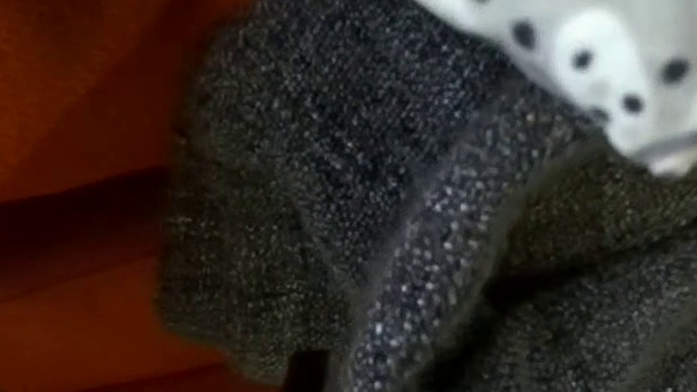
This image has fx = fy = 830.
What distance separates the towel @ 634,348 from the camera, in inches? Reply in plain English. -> Seen from the camera, the towel @ 634,348 lies at a depth of 9.6 inches.
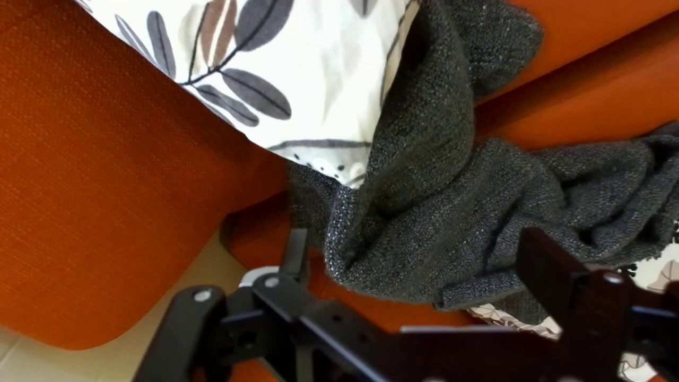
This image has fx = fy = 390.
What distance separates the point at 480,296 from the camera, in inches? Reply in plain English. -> Seen from the camera, the point at 480,296 lies at a depth of 14.5 inches.
